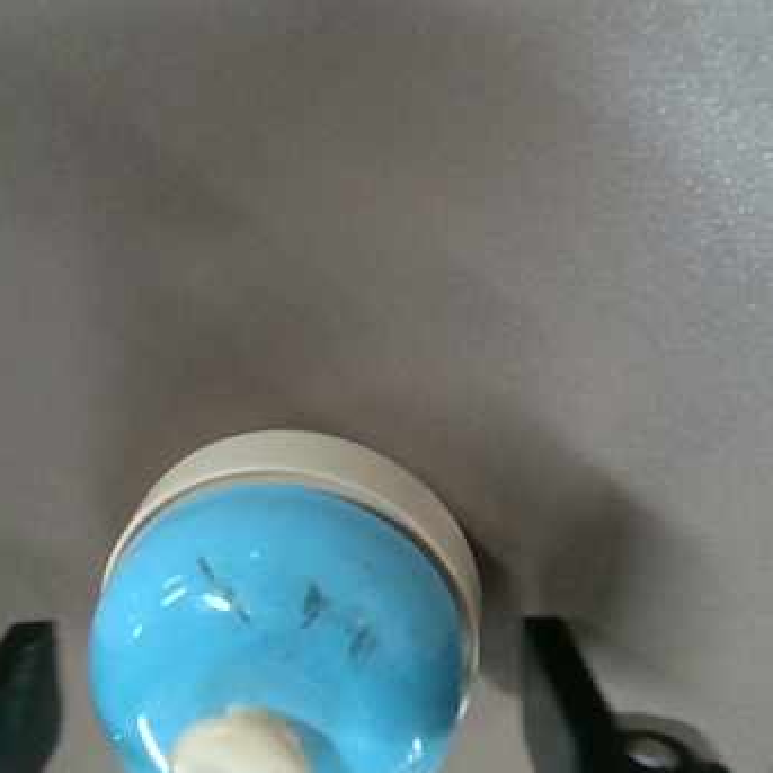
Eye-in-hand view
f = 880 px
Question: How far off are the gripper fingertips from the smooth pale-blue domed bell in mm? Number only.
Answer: 53

